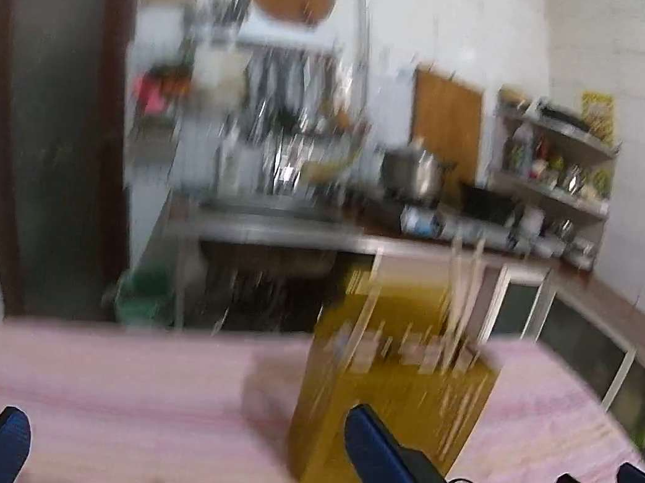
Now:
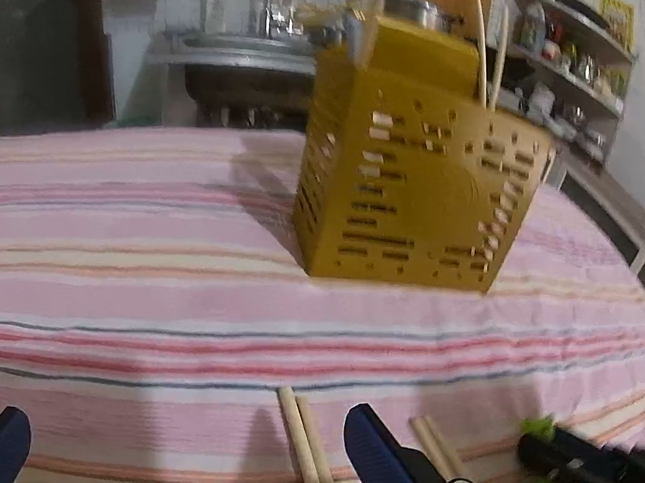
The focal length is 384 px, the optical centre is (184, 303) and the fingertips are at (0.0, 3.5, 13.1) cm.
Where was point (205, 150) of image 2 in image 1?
[219, 366]
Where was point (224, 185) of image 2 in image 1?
[234, 406]
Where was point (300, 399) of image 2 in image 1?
out of view
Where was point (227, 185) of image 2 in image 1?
[237, 406]
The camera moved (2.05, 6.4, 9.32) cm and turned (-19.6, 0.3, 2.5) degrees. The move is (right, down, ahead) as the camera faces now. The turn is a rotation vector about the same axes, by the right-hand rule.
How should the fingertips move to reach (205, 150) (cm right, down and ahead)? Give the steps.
Same point in image 1: (219, 366)
Lens distortion: too large to triangulate
Estimated depth ≈ 33.1 cm
Right of the camera ≈ 1.9 cm
Down from the camera ≈ -14.1 cm
Offset = (right, down, depth) - fingertips = (1.9, -14.1, 33.1) - (0.0, 3.5, 13.1) = (1.9, -17.6, 20.0) cm
If I closed now, would that point be between the fingertips? no
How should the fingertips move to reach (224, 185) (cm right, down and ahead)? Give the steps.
Same point in image 1: (234, 406)
Lens distortion: too large to triangulate
Estimated depth ≈ 28.8 cm
Right of the camera ≈ 3.1 cm
Down from the camera ≈ -9.2 cm
Offset = (right, down, depth) - fingertips = (3.1, -9.2, 28.8) - (0.0, 3.5, 13.1) = (3.1, -12.7, 15.7) cm
If I closed now, would that point be between the fingertips? no
